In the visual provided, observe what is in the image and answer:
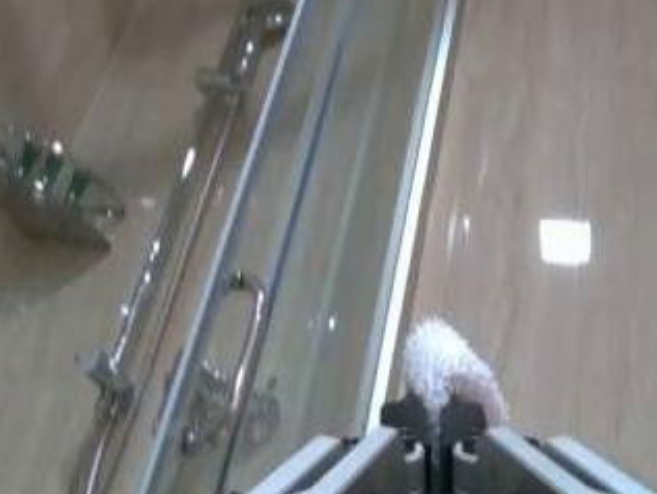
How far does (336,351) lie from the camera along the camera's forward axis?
986 mm

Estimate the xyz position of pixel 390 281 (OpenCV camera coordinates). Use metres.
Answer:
(0.111, 0.042, 1.153)

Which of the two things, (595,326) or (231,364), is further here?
(595,326)

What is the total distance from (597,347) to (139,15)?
1.285 m

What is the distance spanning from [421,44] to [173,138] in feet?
1.958

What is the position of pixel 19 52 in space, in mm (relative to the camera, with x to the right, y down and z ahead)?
(-648, -311, 1477)

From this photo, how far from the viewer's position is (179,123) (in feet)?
5.096

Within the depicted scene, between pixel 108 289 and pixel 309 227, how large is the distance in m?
0.691

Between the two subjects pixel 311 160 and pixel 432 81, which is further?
pixel 432 81

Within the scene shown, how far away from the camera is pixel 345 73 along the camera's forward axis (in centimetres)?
93.3

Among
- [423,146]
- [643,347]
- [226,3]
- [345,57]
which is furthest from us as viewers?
[226,3]

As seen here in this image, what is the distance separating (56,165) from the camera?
141.6 cm

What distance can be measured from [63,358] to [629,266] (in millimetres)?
1062

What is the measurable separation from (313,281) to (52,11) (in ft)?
3.234

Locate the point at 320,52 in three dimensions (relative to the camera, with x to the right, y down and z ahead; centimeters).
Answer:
(-0.8, -19.6, 89.6)

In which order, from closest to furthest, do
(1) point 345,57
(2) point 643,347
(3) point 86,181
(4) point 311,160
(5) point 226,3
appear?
(4) point 311,160 < (1) point 345,57 < (2) point 643,347 < (3) point 86,181 < (5) point 226,3

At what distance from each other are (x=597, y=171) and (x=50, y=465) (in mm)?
1062

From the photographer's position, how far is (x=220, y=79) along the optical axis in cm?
149.5

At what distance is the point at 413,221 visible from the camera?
119.6 centimetres

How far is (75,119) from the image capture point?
1.625 metres

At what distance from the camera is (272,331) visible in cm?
78.1

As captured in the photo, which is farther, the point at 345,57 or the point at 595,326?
the point at 595,326

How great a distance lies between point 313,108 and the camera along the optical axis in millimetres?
880
